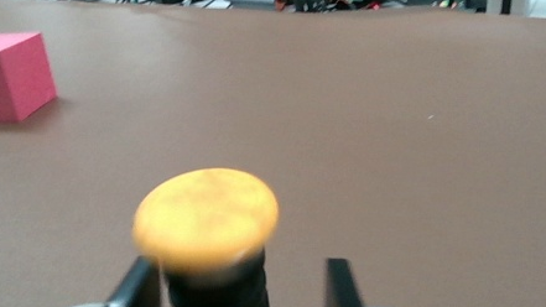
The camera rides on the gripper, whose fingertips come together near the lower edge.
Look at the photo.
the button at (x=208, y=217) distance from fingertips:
5.4 centimetres
